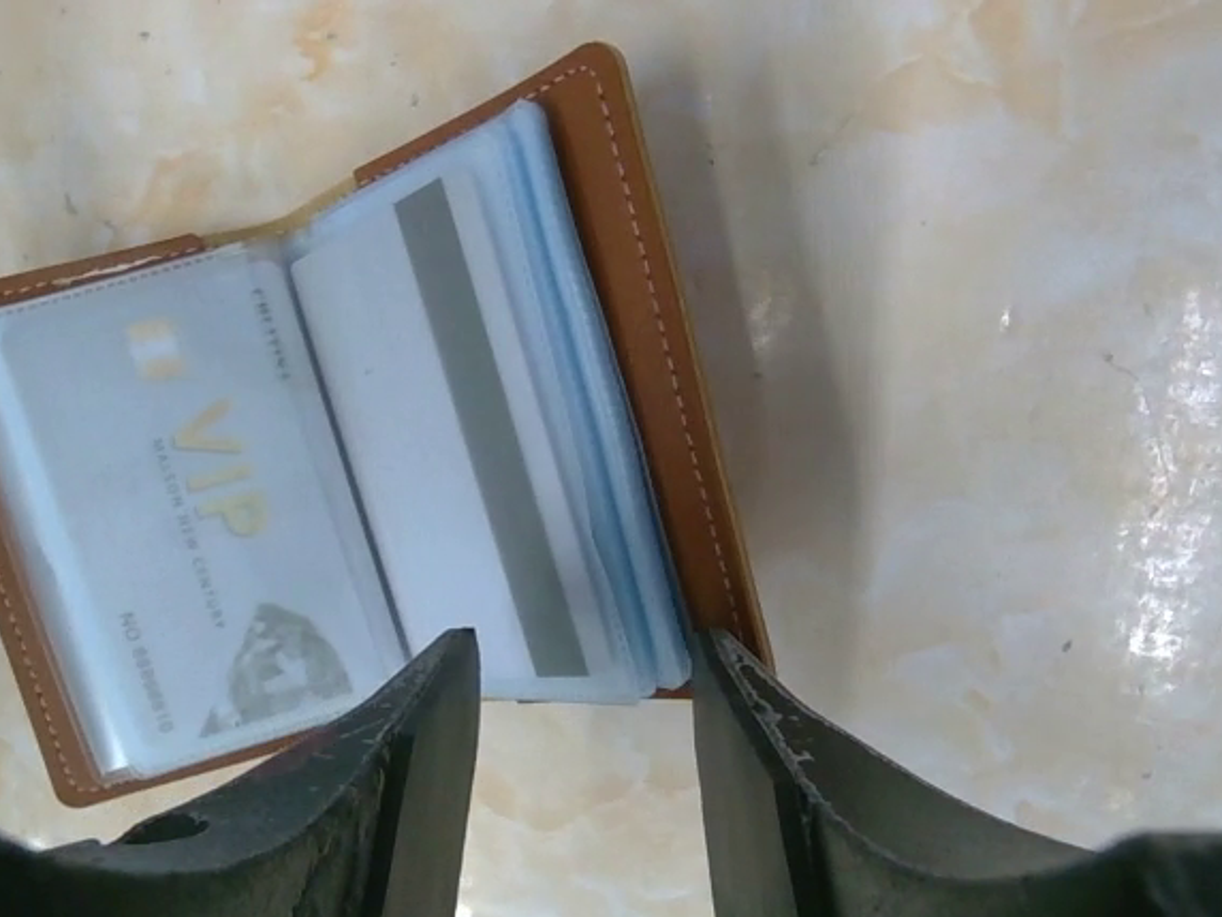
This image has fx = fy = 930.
- The length of the pale grey VIP card at (159,443) is what? In centimetres, please. No need to be exact.
= 9
- Which is closer: the pale grey VIP card at (159,443), the card holder at (637,501)?
= card holder
- Planning a pinch grasp on the pale grey VIP card at (159,443): how wide is it? In centimetres, please. No need to be exact.
= 6
